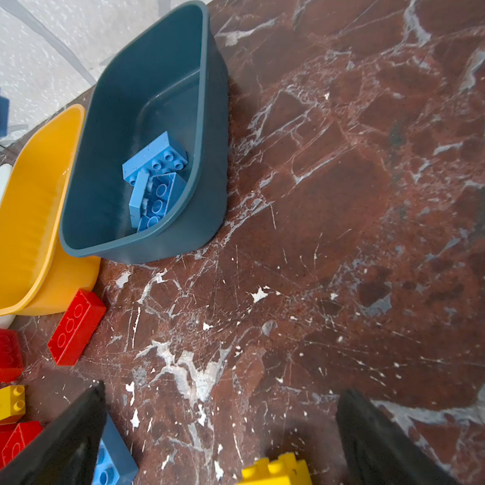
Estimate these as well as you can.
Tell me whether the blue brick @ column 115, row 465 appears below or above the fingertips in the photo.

below

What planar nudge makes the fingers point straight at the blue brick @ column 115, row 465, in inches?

left 2.9, down 5.5

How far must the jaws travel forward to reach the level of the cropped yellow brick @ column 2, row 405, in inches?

5.2

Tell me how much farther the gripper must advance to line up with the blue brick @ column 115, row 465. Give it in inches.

2.0

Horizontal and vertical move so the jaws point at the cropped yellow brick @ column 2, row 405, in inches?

left 9.0, down 7.5

